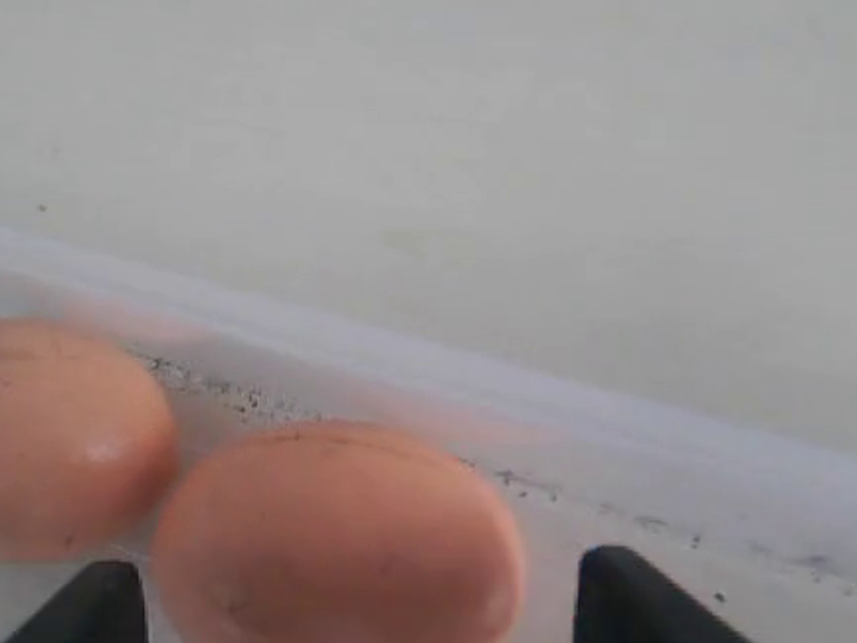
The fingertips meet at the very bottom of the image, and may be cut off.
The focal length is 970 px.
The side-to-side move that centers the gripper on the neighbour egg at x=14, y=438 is 0.05 meters left.
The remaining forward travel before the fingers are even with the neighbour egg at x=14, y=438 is 0.04 meters.
